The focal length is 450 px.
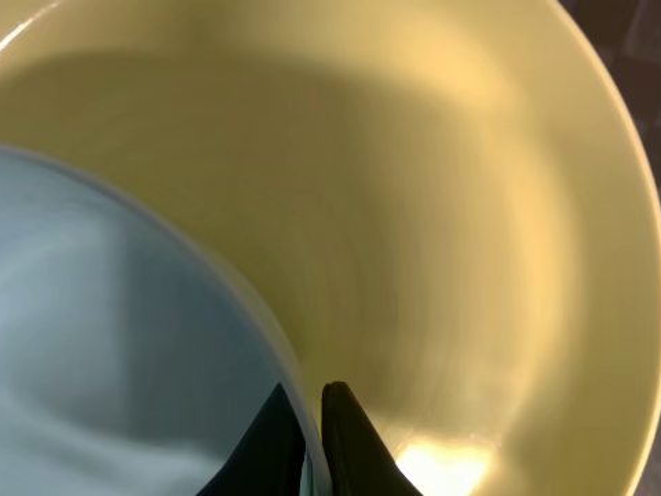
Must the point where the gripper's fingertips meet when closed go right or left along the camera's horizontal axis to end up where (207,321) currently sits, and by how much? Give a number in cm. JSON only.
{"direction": "left", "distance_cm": 2.5}

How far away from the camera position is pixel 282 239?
0.11m

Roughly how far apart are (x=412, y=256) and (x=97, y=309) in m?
0.08

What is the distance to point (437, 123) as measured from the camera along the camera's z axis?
10.4 cm

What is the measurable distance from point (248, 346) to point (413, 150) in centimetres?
6.1

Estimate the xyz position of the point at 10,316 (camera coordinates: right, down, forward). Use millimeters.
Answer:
(-84, 18, 112)

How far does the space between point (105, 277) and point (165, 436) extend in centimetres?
4.3

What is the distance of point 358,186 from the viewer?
0.11 m

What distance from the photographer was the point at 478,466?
0.353 feet

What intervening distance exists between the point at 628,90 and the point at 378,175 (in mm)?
58

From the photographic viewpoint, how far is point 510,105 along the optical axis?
4.02 inches

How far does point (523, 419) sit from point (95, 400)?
0.11 meters

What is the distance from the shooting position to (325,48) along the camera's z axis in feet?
0.34

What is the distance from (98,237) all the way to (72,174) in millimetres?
17

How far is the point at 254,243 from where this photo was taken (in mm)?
109

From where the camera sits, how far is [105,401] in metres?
0.11

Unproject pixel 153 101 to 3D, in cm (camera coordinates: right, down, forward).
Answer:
(-4.4, -3.6, 10.8)

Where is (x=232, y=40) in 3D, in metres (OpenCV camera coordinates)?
(-0.024, -0.049, 0.105)

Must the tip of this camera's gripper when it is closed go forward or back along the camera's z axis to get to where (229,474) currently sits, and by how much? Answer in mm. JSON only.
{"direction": "back", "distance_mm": 37}

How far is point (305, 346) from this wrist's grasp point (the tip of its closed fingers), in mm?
17

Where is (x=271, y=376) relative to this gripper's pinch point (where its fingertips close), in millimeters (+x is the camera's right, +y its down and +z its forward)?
(-8, -3, 13)

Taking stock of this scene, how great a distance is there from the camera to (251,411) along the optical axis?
109 mm
